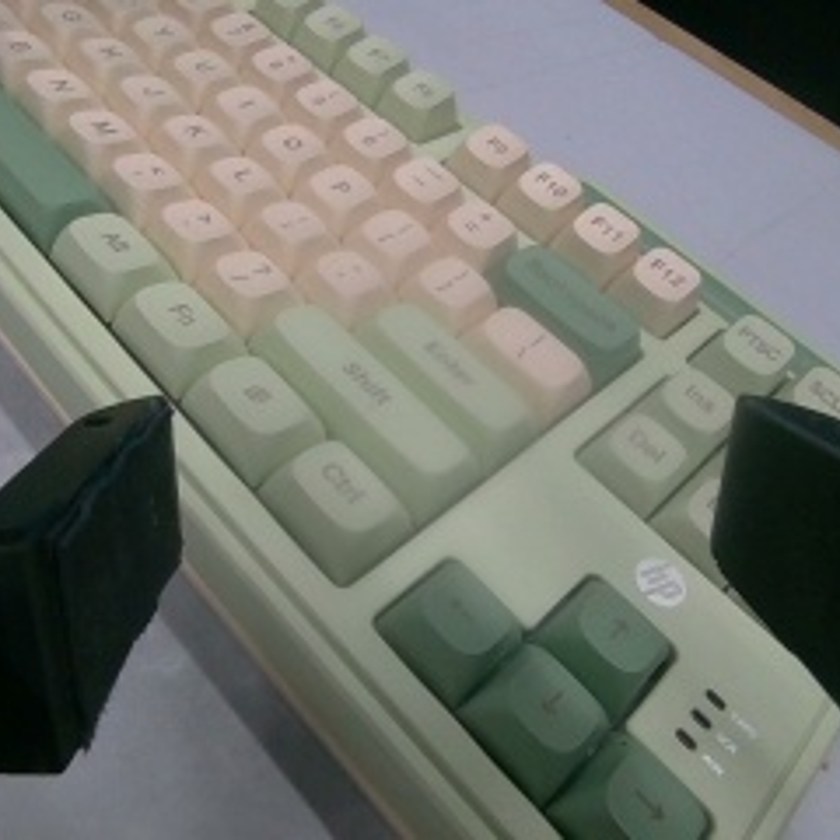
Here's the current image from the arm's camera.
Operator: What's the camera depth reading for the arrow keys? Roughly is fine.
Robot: Close to 0.12 m.
